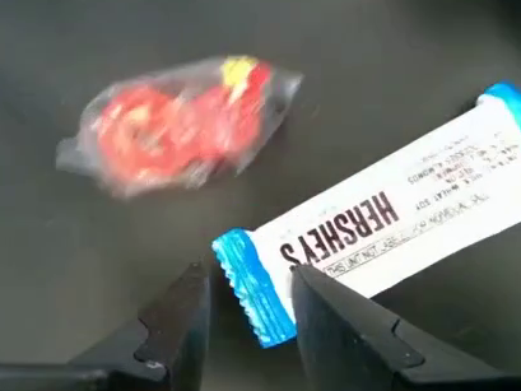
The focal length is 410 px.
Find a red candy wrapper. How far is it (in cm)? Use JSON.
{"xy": [180, 124], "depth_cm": 11.2}
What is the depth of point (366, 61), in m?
0.117
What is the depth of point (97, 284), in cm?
12.8
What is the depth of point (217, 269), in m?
0.122
